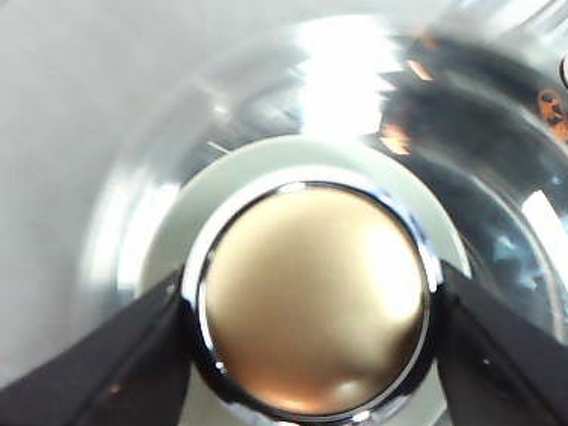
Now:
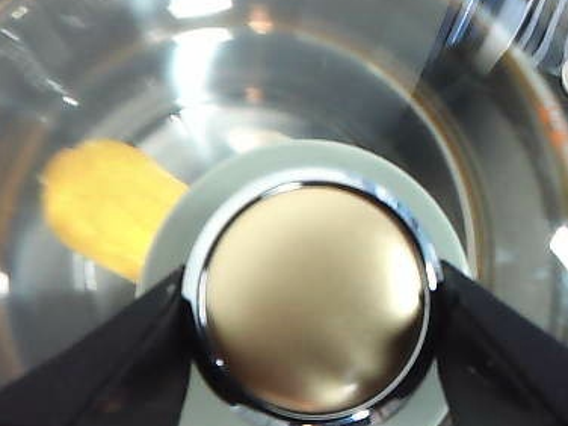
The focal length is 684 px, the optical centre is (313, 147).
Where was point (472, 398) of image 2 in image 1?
on the gripper
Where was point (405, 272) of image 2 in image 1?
moved
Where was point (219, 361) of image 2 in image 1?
moved
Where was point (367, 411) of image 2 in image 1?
moved
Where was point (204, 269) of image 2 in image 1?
moved
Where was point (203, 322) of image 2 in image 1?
moved
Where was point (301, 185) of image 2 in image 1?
moved
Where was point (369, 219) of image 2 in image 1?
moved
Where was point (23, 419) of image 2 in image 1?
on the gripper
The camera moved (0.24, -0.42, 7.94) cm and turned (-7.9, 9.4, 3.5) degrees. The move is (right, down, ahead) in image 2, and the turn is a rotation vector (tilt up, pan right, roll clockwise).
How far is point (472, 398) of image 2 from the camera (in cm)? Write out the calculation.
In image 1: it moves with the camera, so can't triangulate
Depth by eye ~ 10.4 cm
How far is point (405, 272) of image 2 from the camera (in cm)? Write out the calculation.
In image 1: it moved, so can't triangulate
Depth by eye ~ 11.1 cm
